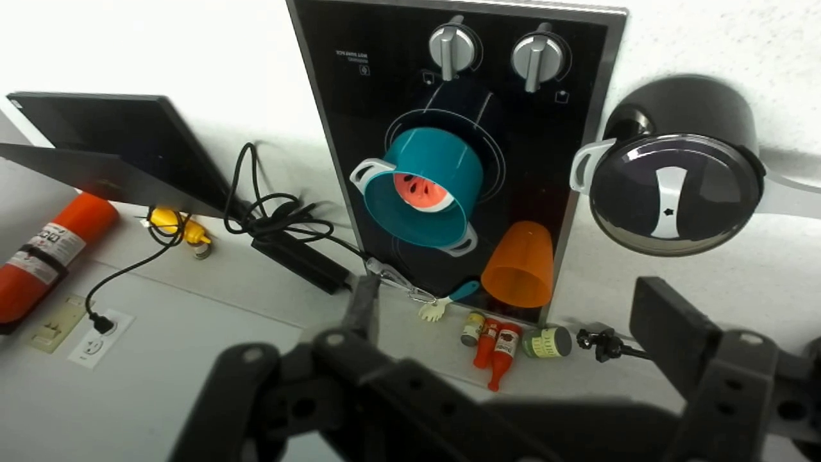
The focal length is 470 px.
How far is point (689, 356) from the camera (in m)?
0.126
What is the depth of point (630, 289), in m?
0.595
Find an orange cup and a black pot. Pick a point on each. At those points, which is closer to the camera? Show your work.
Orange cup: pixel (523, 262), depth ≈ 50.3 cm
Black pot: pixel (700, 106), depth ≈ 33.8 cm
Depths: 33.8 < 50.3
Answer: black pot
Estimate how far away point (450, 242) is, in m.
0.509
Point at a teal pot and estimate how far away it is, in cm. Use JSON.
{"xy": [442, 160], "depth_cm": 46.1}
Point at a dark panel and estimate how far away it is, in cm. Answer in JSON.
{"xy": [128, 141], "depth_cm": 75.4}
